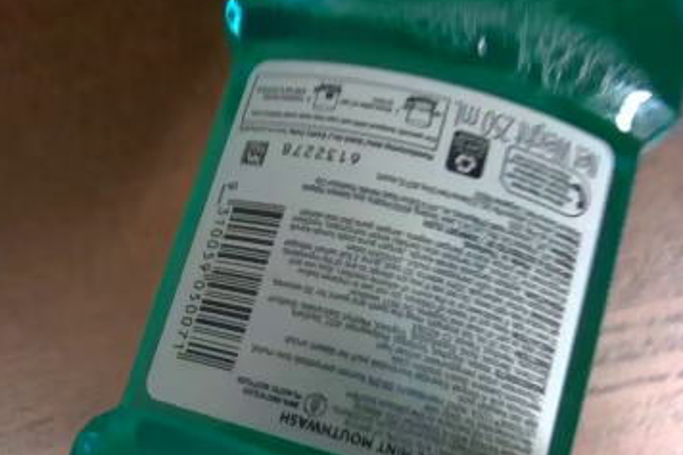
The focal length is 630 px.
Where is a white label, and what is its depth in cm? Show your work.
Pixel: (369, 335)
Edges: (204, 212), (575, 324)
Size in the image = sqrt((575 - 204)**2 + (324 - 212)**2) = 388 px
Physical size ~ 5.3 cm
Distance = focal length * physical size / size in the image = 630 * 5.3 / 388 = 8.6 cm
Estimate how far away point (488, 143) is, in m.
0.086
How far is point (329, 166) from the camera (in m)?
0.085
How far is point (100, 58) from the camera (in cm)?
16.7
